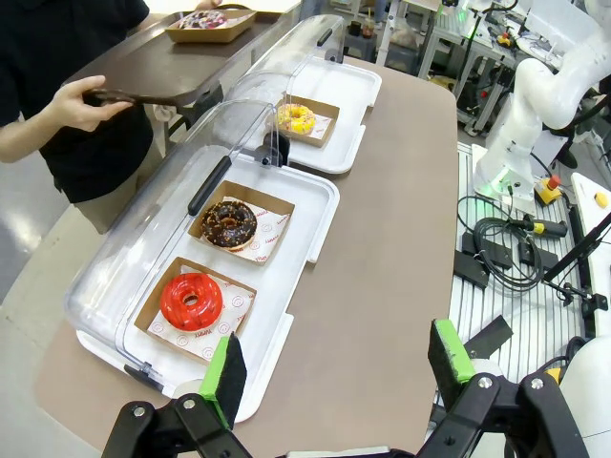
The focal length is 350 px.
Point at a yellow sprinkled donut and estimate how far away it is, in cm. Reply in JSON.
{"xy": [296, 118], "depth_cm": 74.8}
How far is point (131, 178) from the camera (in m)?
0.79
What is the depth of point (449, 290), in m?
0.58
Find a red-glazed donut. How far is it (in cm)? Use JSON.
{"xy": [185, 288], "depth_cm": 48.6}
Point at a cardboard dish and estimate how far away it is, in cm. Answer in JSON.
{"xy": [323, 110], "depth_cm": 79.3}
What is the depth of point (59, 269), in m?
1.42
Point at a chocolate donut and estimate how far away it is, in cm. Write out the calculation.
Location: (230, 223)
Edge pixels: (202, 226), (256, 226)
Apparent size = 256 − 202 = 54 px
Actual size ≈ 9.0 cm
Depth = focal length × actual size ÷ apparent size = 350 × 9.0 ÷ 54 = 58.3 cm
